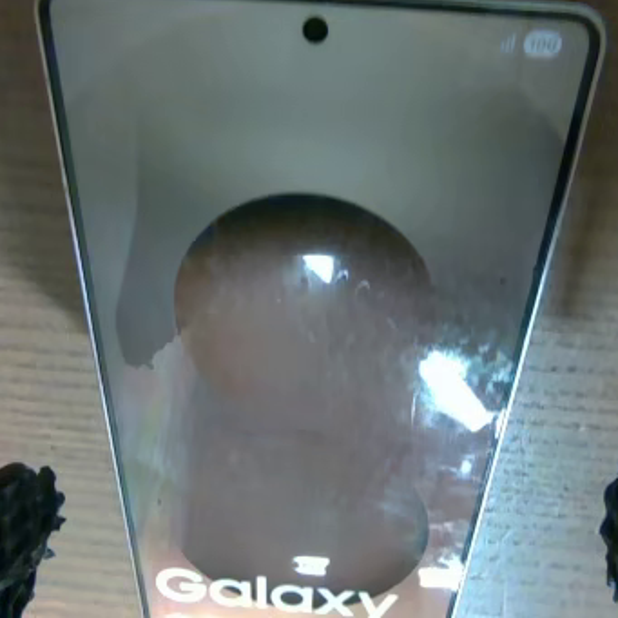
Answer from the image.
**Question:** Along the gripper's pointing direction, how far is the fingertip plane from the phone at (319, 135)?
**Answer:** 0.6 in

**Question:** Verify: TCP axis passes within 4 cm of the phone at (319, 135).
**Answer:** No

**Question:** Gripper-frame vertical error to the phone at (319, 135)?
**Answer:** Up: 2.2 in

